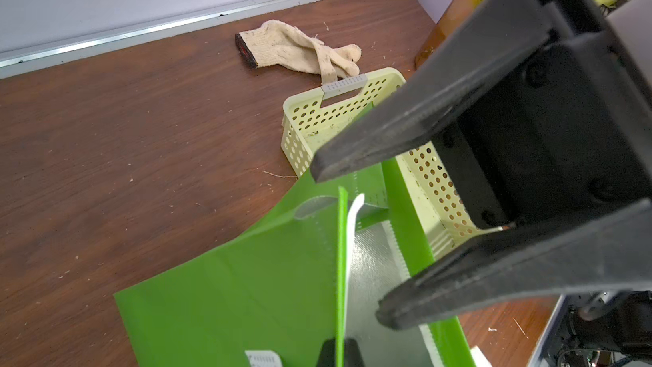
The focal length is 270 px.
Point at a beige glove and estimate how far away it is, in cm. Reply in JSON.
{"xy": [277, 43], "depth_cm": 45.5}
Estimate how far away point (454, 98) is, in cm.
8.4
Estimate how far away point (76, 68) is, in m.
0.346
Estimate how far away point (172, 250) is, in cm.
31.2
